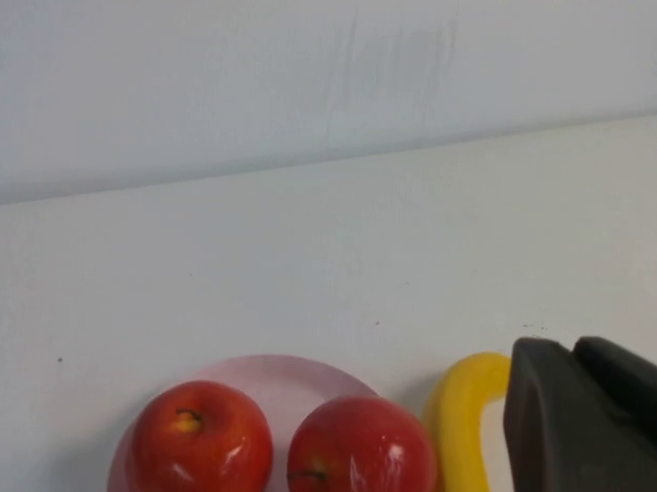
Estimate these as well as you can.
Operator: is there a pale wall here
(Y/N)
Robot: Y
